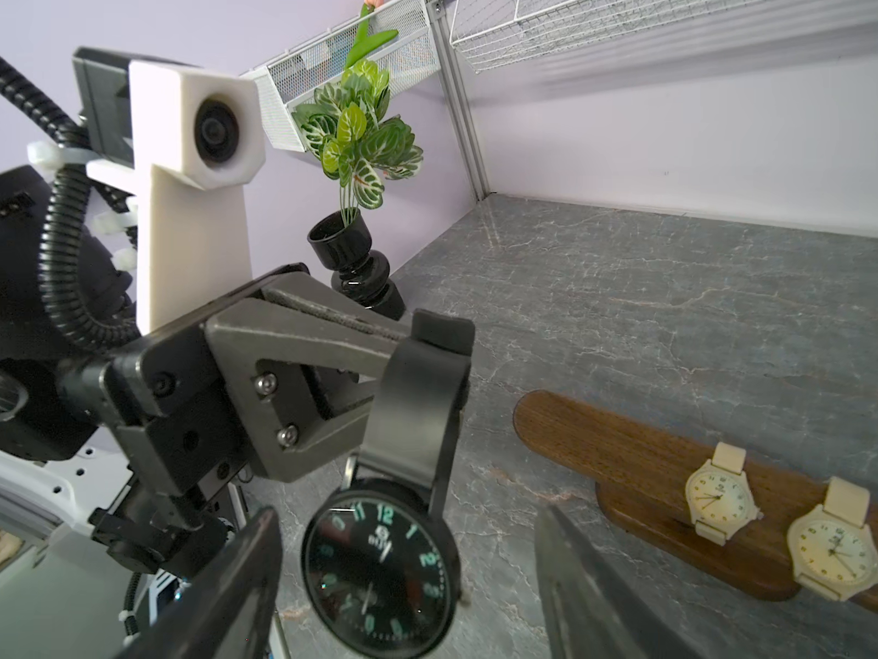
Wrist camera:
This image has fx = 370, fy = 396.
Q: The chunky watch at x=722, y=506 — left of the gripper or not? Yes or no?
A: No.
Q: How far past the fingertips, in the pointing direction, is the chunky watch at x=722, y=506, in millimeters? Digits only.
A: 88
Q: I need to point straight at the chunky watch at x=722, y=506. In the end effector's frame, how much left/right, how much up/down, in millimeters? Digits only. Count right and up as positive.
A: 186, -101
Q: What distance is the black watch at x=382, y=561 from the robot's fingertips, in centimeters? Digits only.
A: 1.0
